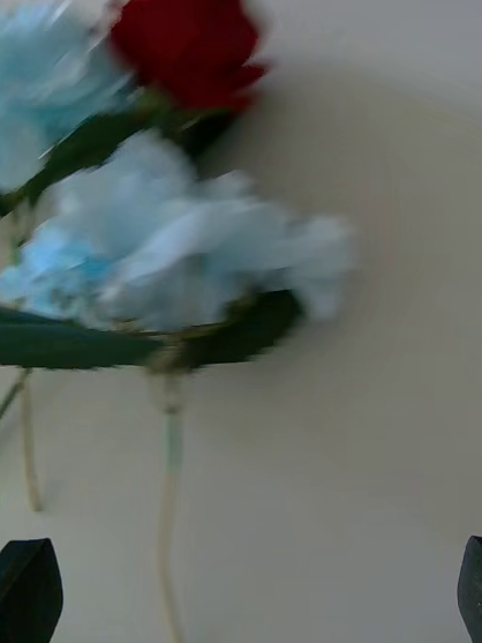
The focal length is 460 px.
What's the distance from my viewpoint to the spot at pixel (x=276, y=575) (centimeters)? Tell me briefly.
The depth of the spot at pixel (x=276, y=575) is 23 centimeters.
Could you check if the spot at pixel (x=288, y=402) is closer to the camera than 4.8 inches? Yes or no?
No.
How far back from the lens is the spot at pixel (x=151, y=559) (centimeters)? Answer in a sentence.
The spot at pixel (x=151, y=559) is at a depth of 25 centimeters.
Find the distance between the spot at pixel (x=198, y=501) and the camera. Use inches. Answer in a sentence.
From the lens, the spot at pixel (x=198, y=501) is about 10 inches away.
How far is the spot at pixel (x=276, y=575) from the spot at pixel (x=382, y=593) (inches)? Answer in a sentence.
The vector from the spot at pixel (x=276, y=575) to the spot at pixel (x=382, y=593) has a length of 2 inches.
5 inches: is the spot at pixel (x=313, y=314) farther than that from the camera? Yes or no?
Yes.
